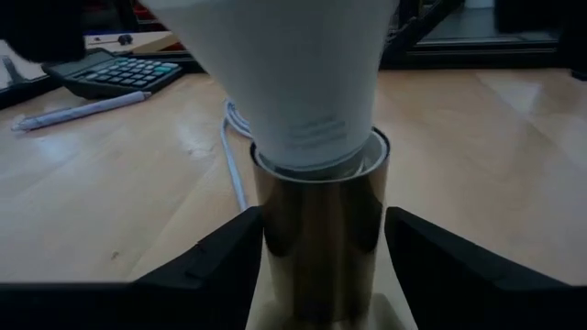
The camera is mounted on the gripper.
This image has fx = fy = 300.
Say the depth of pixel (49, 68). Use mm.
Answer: 385
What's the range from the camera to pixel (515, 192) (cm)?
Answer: 17.9
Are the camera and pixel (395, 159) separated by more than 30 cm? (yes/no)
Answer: No
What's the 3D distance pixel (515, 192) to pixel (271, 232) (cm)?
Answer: 16.4
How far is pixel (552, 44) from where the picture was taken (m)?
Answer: 0.383
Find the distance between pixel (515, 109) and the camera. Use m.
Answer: 0.280
